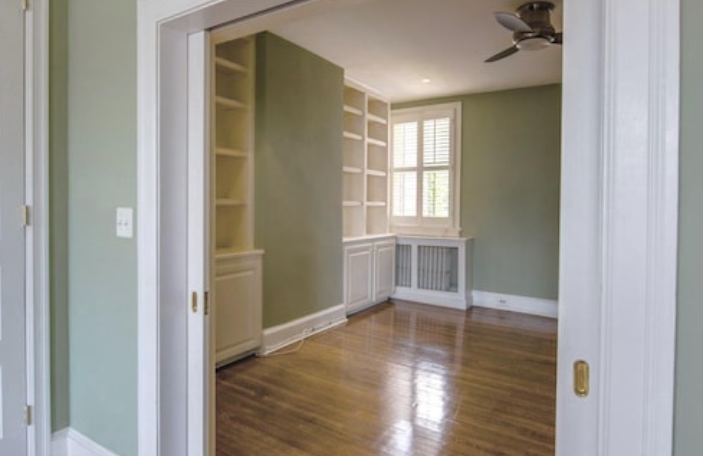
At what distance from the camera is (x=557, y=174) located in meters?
4.88

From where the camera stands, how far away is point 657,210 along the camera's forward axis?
0.78 metres

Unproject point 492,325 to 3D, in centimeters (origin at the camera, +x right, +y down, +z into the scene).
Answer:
(158, 109, 462)

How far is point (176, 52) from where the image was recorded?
1.68 m

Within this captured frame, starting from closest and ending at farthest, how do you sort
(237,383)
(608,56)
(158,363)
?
(608,56) < (158,363) < (237,383)

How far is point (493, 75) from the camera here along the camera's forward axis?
4.50 m

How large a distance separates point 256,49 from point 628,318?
3.47 m

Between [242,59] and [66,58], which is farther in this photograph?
[242,59]

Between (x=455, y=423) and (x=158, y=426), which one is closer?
(x=158, y=426)

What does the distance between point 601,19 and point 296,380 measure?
2980 mm

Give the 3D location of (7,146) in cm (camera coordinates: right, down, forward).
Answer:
(-155, -37, 188)

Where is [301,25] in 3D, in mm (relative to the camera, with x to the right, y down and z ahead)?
(-401, -1636, 3261)

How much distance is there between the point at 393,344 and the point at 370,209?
2.29 meters

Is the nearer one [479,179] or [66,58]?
[66,58]

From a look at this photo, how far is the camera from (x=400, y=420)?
8.60 ft

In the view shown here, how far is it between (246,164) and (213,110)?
5.59 ft

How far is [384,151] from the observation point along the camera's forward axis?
5.82 metres

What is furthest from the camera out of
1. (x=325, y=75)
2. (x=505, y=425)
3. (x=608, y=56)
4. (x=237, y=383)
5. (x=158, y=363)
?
(x=325, y=75)

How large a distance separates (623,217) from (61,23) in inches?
99.0

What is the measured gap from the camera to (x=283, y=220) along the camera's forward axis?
12.5ft

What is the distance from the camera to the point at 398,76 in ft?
15.2

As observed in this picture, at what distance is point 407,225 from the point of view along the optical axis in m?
5.94

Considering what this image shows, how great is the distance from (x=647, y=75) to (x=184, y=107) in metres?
1.61
